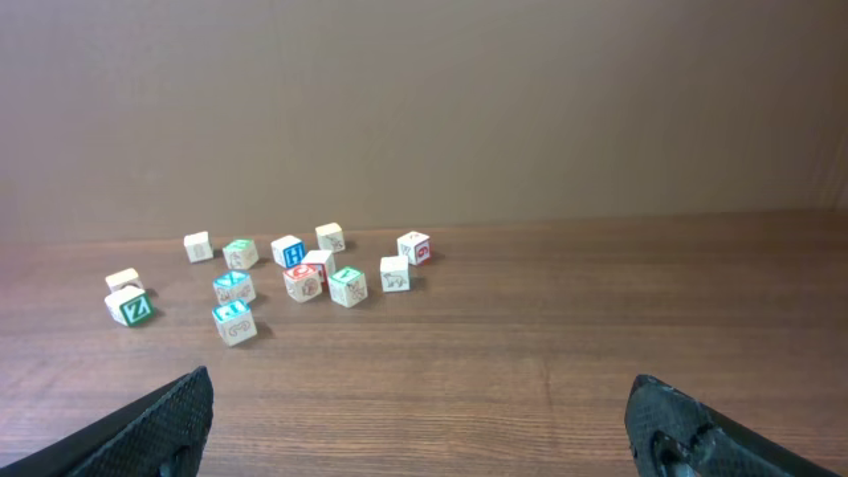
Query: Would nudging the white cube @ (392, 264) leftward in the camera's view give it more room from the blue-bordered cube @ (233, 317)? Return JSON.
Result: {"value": "no"}
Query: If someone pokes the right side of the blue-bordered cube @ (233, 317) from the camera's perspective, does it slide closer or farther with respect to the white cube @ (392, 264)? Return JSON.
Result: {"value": "farther"}
